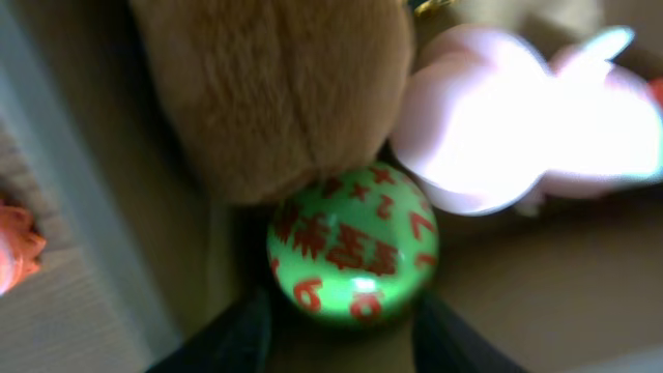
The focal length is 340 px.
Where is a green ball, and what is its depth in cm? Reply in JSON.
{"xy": [353, 233], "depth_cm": 10.3}
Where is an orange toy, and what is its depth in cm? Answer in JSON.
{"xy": [22, 242], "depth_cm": 15.9}
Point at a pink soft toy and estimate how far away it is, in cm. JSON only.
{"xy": [521, 128], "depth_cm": 10.4}
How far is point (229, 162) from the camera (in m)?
0.087
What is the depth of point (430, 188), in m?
0.119
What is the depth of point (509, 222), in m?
0.168
